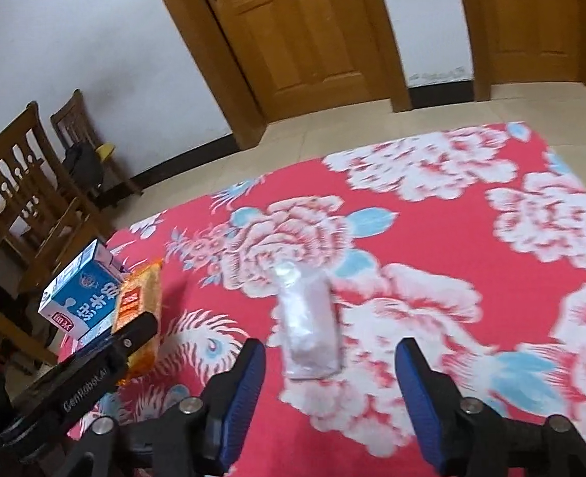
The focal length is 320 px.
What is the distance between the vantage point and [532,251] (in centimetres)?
16.3

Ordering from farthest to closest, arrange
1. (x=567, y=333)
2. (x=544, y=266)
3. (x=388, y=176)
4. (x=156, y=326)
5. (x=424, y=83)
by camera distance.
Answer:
1. (x=424, y=83)
2. (x=388, y=176)
3. (x=156, y=326)
4. (x=544, y=266)
5. (x=567, y=333)

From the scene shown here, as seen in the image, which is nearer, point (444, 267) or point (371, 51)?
point (444, 267)

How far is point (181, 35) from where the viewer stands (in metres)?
1.328

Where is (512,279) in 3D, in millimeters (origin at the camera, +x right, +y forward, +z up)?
(133, 158, -23)

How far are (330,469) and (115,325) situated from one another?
184mm

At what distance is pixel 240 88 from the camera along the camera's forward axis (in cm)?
172.3

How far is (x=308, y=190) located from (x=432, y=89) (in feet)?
4.765

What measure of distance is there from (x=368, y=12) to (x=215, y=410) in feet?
5.321

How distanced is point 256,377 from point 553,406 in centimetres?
14.4

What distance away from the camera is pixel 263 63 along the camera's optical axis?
65.55 inches

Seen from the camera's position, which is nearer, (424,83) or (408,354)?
(408,354)

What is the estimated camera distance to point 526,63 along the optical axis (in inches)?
49.17

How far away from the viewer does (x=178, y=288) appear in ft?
0.915

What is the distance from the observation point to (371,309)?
18.7 centimetres

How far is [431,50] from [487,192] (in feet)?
4.680

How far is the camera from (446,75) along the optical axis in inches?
51.14

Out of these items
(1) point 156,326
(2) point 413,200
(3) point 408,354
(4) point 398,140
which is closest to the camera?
(3) point 408,354

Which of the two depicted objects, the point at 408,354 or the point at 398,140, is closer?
the point at 408,354

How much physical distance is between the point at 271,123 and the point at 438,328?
199.2 cm

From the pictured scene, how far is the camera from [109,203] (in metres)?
2.251

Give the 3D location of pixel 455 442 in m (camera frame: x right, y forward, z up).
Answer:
(0.037, 0.055, -0.047)

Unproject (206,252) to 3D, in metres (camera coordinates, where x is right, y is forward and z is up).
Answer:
(-0.084, 0.298, -0.013)
